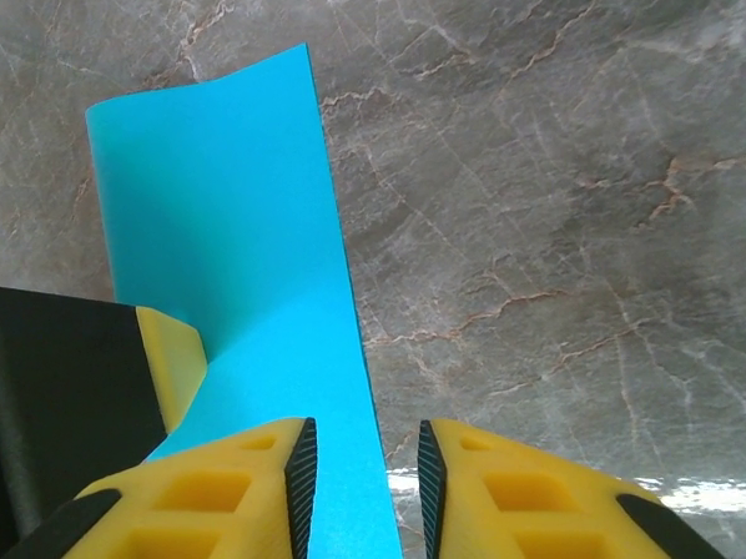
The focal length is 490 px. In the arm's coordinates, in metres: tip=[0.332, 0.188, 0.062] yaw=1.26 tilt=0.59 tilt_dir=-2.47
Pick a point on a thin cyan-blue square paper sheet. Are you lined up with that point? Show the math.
Thin cyan-blue square paper sheet: pixel (216, 191)
Where the gripper would land: (451, 363)
Error right in the image ≈ -0.080 m
Error up in the image ≈ 0.047 m
Image right, in the arm's axes = (cos(yaw), sin(yaw)) = (cos(1.26), sin(1.26)) = (0.306, 0.952)
Image up, in the arm's axes = (-sin(yaw), cos(yaw)) = (-0.952, 0.306)
Move = error right × image right + error up × image up = -0.080 × (0.306, 0.952) + 0.047 × (-0.952, 0.306) = (-0.069, -0.062) m
Goal = tip + move = (0.332, 0.188) + (-0.069, -0.062) = (0.263, 0.126) m
Distance to move = √((-0.069)² + (-0.062)²) = 0.093 m
Lined up (within 0.02 m)? 0.093 ≥ 0.02, so no
